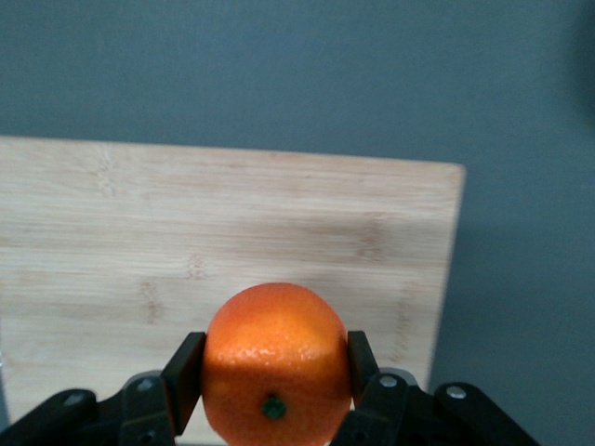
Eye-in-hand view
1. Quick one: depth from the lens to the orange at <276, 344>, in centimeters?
Around 13.5 centimetres.
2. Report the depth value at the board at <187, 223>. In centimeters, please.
Around 24.7 centimetres.
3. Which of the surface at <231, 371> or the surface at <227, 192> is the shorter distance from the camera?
The surface at <231, 371>.
